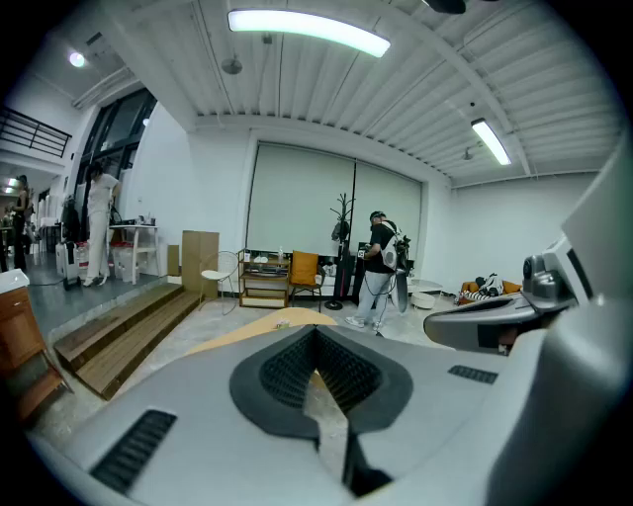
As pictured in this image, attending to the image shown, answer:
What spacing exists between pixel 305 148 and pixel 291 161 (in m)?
0.348

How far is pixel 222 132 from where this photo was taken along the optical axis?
178.6cm

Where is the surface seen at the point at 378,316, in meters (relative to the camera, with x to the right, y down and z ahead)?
(0.806, 0.830, 1.737)

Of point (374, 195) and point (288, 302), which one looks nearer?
point (288, 302)

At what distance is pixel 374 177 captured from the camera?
8.712ft

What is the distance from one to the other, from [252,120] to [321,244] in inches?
93.25

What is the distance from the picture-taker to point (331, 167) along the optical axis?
2.447 metres

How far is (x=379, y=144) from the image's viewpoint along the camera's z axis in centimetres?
229.9

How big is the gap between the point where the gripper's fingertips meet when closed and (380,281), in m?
1.710

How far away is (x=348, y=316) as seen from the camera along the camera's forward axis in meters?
2.009

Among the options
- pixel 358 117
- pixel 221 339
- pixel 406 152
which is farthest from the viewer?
pixel 406 152

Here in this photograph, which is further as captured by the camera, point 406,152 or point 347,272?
point 406,152

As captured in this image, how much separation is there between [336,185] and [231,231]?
1.900 meters

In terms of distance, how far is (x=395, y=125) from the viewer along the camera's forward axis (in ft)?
5.746

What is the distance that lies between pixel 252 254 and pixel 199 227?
3.072 feet

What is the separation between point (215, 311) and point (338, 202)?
2.546 meters

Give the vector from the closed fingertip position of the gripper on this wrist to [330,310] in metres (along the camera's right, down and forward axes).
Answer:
(0.228, 0.840, 2.054)

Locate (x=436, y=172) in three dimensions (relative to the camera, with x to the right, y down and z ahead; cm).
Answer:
(285.6, -187.9, 269.1)

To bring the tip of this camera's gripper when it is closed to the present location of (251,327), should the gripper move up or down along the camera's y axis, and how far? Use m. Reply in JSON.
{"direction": "down", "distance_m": 0.421}

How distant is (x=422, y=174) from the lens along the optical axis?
8.601 feet

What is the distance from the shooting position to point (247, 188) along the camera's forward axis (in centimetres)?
204.2

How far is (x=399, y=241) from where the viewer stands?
1.493 meters

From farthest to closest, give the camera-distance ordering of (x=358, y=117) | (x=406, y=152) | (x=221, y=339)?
(x=406, y=152) → (x=358, y=117) → (x=221, y=339)

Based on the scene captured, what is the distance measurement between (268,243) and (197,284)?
4.232 feet

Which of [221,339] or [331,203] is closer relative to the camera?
[221,339]

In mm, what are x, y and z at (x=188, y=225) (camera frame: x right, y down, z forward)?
(-1926, -399, 1851)

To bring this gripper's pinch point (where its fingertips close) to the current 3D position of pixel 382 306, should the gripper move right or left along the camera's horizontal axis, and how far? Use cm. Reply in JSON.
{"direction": "right", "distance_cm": 82.8}
